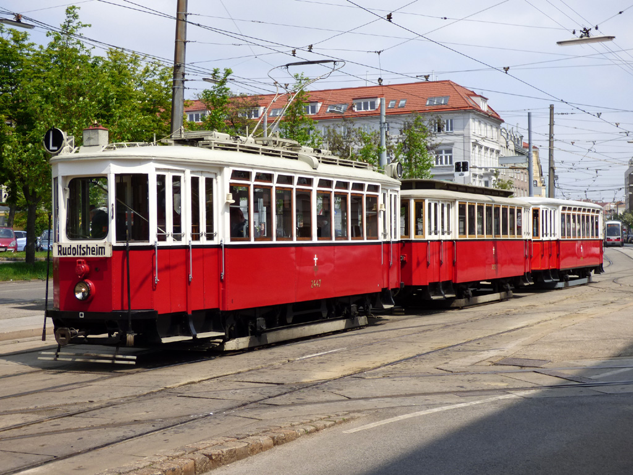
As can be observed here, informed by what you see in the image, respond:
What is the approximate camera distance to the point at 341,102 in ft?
256

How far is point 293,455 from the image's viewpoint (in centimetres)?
629

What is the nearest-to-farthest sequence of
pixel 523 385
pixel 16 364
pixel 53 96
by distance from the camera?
pixel 523 385 → pixel 16 364 → pixel 53 96

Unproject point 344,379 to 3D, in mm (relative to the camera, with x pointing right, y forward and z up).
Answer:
(340, 9797, -1751)

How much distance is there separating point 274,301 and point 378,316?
6.34m

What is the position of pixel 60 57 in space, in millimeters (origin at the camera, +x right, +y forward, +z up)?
(-9252, 28656, 6507)

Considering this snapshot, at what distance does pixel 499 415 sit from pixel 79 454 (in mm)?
3877

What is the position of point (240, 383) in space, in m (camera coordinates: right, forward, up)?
(-0.92, 9.56, -1.76)

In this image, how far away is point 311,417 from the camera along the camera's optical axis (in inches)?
294

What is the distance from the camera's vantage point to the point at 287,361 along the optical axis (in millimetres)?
11383

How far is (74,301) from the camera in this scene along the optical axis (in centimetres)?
1060

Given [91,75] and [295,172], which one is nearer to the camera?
[295,172]

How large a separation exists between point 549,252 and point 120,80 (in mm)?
19161

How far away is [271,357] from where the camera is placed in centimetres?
1189

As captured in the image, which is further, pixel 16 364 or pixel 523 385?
pixel 16 364

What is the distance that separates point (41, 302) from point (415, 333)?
34.7 feet

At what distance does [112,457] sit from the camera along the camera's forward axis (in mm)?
6105

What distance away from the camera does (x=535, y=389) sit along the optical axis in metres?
8.95

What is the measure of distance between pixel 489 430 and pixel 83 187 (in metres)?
6.49

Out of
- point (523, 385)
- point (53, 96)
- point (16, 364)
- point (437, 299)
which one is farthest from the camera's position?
point (53, 96)

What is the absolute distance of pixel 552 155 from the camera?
41750 mm

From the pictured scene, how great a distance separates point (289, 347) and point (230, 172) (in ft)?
10.5

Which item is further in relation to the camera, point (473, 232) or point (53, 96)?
point (53, 96)
